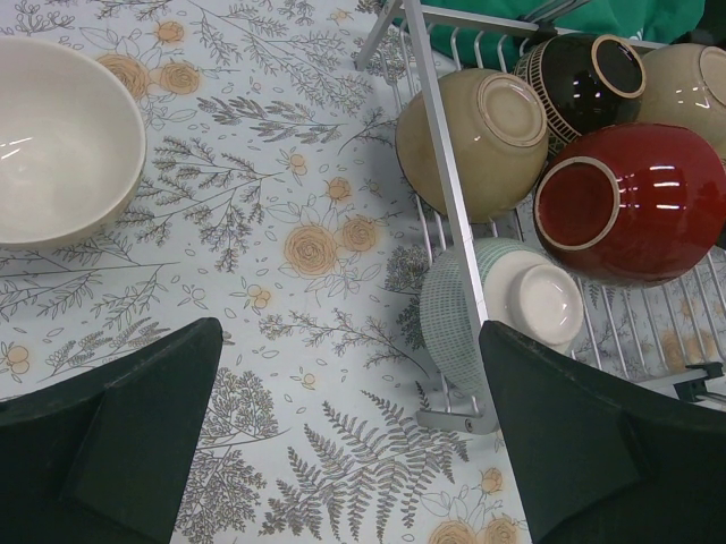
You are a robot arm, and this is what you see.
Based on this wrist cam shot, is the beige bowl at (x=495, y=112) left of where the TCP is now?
No.

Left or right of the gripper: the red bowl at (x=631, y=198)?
Right.

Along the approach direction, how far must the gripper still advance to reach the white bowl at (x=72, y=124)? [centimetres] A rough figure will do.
17 cm.

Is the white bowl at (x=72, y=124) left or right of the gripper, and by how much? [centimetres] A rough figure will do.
Left by 18 cm.

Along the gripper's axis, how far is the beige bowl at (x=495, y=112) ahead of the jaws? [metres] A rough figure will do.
0.18 m.

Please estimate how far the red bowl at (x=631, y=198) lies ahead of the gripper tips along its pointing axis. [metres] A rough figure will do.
0.12 m.

